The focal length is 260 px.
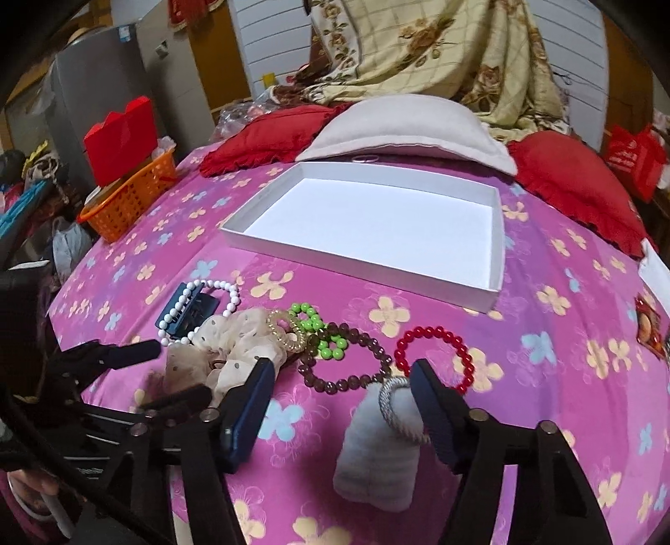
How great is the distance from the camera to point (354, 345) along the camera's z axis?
21.6 cm

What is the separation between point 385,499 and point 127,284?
0.469m

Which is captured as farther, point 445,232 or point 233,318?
point 445,232

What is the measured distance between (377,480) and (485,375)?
0.122 m

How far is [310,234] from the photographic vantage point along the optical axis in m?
0.323

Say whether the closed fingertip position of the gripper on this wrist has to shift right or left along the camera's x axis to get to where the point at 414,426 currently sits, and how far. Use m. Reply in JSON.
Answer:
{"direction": "right", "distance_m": 0.045}

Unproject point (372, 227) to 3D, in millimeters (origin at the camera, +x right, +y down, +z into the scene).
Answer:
(44, -89, 314)

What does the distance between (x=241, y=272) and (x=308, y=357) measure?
152 mm

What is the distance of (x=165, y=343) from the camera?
22.3cm

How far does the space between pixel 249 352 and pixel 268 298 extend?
0.090 metres

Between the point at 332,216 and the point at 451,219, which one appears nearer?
the point at 451,219

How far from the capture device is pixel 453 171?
39.7 cm

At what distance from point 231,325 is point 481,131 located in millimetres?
510

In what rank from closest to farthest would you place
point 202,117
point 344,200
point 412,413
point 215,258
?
1. point 412,413
2. point 215,258
3. point 344,200
4. point 202,117

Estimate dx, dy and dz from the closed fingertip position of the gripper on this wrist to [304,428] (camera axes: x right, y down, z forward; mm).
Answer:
(-26, 62, 47)

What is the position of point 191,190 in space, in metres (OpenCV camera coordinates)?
(-0.365, -0.269, 0.534)

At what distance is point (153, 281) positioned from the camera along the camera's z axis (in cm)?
32.4

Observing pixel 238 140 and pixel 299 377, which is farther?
pixel 238 140

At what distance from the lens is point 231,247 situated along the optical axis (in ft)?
1.095

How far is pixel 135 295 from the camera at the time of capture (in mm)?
311

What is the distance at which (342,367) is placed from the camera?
0.205 metres

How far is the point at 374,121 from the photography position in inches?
15.97

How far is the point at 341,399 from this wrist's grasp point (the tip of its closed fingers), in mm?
72

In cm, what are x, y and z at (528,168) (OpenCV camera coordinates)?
(36.5, -24.6, 34.6)

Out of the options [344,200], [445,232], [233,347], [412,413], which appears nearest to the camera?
[412,413]

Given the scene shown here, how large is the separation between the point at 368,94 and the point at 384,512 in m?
1.011

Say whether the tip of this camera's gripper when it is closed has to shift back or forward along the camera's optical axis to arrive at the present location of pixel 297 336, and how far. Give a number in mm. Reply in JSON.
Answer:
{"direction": "forward", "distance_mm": 82}
